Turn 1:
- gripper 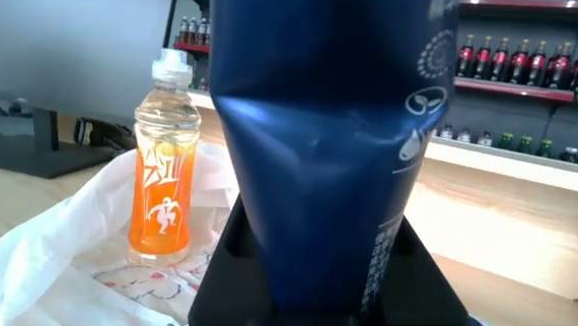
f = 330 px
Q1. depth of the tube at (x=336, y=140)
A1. That's 5.1 centimetres.

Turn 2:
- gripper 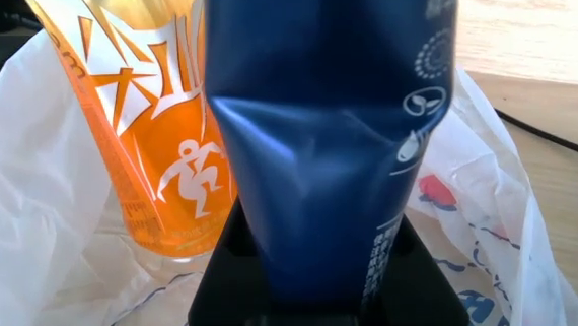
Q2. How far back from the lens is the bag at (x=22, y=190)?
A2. The camera is 13.0 centimetres from the bag at (x=22, y=190).

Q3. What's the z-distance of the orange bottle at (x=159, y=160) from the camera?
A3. Looks like 13.1 centimetres.

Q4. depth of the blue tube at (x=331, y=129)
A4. It's about 5.0 centimetres away.

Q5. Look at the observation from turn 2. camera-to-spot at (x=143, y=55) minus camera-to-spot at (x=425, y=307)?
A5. 3.7 centimetres behind.

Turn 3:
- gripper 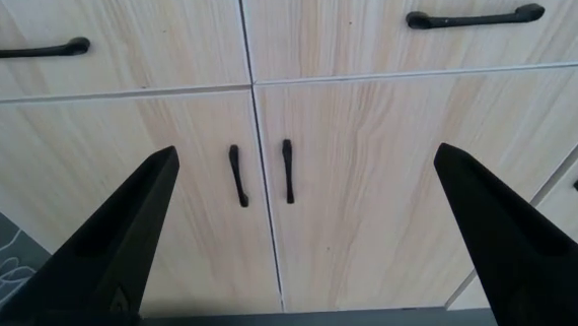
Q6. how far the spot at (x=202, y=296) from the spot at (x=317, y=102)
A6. Roughly 63.5 centimetres.

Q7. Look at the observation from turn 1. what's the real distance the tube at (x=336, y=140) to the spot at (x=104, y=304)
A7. I'd say 31.2 centimetres.

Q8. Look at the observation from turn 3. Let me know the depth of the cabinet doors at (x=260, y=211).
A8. The camera is 55.0 centimetres from the cabinet doors at (x=260, y=211).

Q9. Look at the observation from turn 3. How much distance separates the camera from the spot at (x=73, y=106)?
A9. About 37.8 centimetres.

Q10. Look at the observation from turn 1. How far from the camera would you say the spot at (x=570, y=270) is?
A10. The camera is 43.7 centimetres from the spot at (x=570, y=270).

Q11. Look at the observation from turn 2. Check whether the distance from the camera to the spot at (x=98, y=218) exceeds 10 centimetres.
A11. Yep

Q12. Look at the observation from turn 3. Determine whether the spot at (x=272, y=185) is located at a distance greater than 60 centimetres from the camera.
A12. Nope

